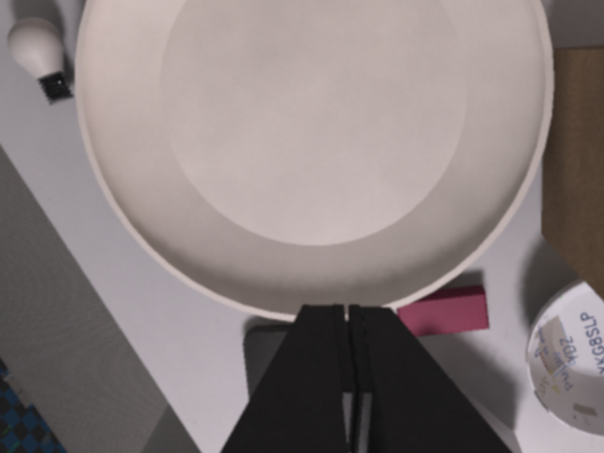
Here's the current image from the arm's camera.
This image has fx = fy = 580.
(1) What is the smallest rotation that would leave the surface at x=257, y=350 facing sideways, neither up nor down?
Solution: 90°.
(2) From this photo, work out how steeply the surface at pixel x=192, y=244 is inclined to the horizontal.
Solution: 34°.
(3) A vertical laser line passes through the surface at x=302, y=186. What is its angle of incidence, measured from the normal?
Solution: 0°.
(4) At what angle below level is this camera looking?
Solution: 72°.
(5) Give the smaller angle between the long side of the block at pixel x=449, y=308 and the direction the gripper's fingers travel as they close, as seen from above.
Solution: 12°.
